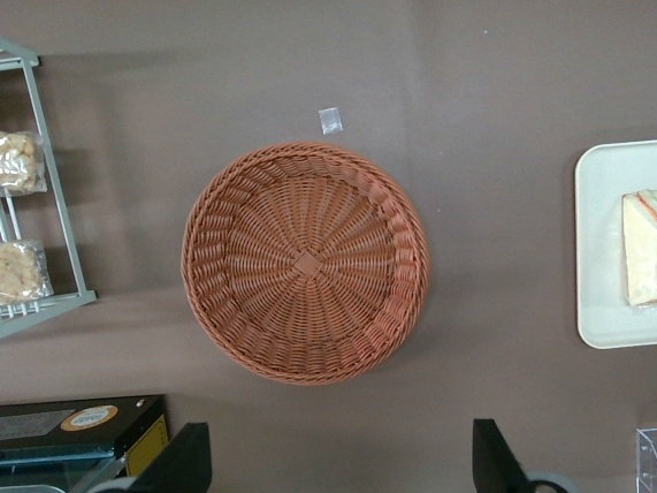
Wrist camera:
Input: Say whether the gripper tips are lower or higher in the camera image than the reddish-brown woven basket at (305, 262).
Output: lower
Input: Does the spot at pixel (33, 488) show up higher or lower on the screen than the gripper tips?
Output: lower
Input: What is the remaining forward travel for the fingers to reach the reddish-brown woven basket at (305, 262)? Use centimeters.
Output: 41.5
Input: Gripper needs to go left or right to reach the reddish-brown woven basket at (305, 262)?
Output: left
